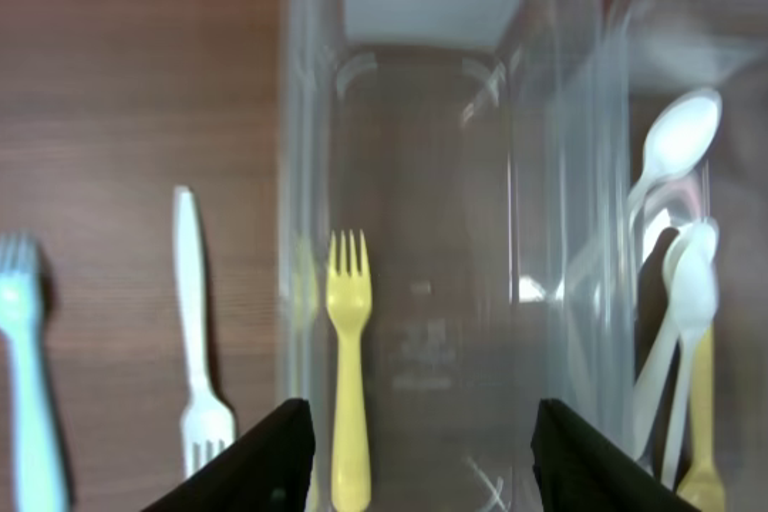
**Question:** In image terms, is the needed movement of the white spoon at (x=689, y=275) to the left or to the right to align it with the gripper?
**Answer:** left

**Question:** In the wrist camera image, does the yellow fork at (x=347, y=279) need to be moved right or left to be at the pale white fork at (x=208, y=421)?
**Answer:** left

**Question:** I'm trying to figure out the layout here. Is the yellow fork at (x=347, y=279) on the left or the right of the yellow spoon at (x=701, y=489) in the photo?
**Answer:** left

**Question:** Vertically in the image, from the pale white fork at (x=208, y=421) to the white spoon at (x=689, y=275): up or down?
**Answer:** up

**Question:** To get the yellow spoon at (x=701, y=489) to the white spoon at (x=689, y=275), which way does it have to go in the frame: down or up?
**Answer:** up

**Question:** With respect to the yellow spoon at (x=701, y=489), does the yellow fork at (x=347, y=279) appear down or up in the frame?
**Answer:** up

